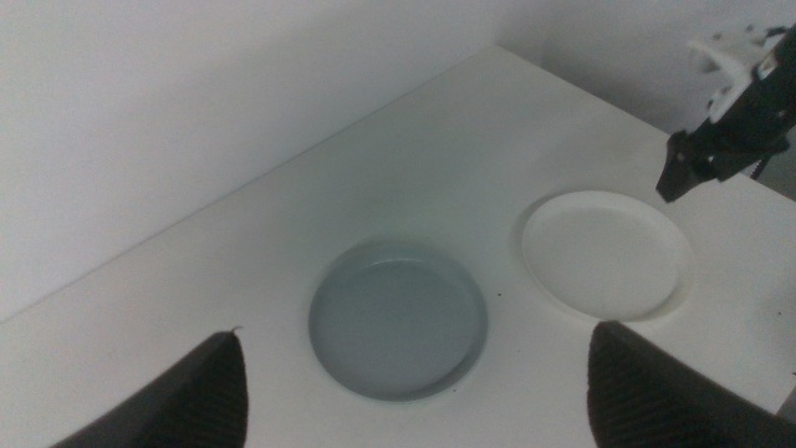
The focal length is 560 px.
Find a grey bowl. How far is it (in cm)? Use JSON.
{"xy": [398, 322], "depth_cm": 59.3}
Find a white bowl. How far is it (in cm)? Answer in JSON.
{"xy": [606, 253], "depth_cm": 63.7}
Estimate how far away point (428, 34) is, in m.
0.82
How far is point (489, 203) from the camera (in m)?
0.70
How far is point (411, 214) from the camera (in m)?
0.69
